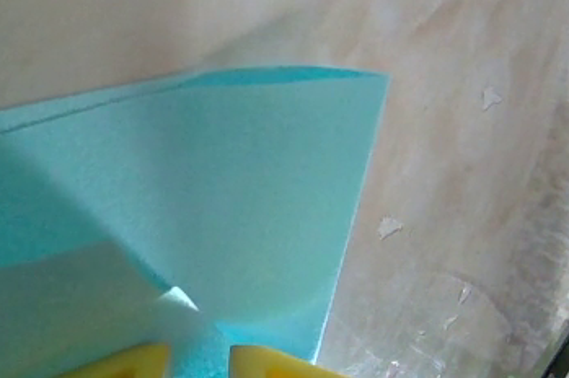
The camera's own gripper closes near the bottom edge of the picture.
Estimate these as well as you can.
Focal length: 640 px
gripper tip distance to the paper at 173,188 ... 3.0 cm
